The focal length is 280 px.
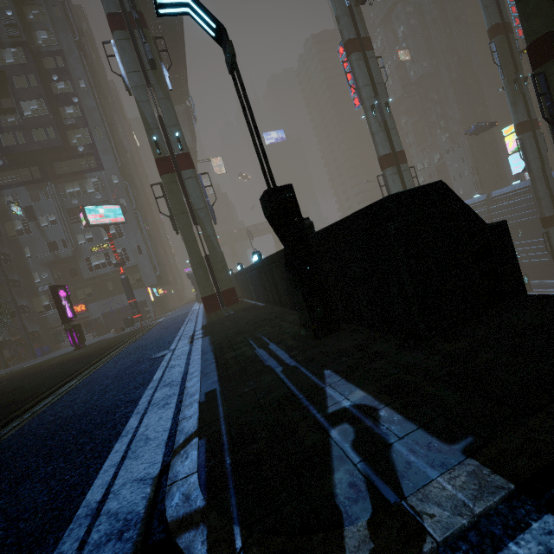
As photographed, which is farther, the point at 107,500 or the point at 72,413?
the point at 72,413

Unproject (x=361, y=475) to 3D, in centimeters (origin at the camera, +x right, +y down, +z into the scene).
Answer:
(59, 139, 194)

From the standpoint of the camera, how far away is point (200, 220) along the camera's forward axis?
57.6ft

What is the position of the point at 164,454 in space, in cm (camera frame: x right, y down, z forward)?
(-126, 198, 308)

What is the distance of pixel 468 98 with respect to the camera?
59031mm

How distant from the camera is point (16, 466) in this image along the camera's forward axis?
3.98 m

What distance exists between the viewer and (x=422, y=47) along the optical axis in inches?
2274

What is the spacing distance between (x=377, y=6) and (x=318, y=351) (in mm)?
89566

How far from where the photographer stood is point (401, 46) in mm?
59812

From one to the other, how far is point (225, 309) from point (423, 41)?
7379 cm

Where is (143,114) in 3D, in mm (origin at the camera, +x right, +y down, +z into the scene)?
(-8193, -9943, 16969)

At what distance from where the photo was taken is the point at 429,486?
1.68 meters

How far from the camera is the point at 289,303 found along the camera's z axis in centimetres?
905

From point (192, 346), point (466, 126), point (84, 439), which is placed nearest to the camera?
point (84, 439)

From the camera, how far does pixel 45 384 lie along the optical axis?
10.1m

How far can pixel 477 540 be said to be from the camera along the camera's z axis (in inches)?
54.2

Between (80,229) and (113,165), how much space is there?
882cm

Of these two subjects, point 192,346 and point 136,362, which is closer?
point 192,346

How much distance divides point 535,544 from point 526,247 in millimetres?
51963

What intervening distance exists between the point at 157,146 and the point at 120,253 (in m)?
21.4

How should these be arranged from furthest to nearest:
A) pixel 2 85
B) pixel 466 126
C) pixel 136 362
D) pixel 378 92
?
1. pixel 466 126
2. pixel 2 85
3. pixel 378 92
4. pixel 136 362

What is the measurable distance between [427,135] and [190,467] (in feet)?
266

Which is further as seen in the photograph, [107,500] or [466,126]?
[466,126]
